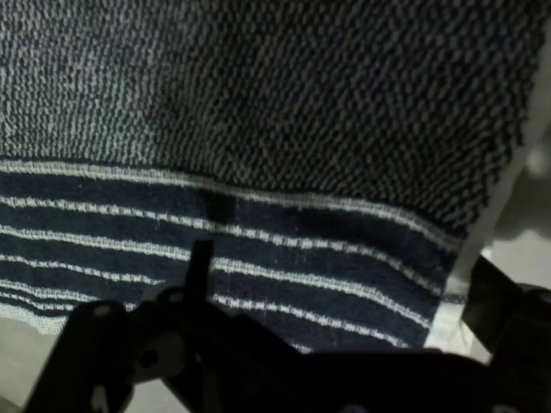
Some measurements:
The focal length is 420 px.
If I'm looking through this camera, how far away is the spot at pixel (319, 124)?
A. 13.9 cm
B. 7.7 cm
A
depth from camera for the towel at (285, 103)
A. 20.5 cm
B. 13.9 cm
B
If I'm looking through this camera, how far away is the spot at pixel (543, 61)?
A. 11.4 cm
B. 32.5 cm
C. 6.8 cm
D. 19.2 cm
A
